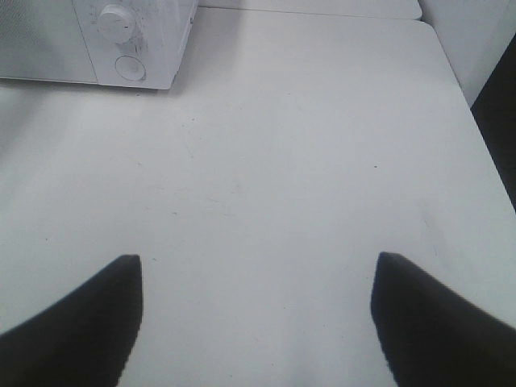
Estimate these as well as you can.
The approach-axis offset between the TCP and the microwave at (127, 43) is 395 millimetres.
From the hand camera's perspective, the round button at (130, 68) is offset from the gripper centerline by 21 millimetres up.
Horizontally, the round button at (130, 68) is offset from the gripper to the left.
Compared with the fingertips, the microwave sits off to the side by 142 millimetres to the left.
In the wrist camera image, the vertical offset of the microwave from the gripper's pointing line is 50 millimetres up.
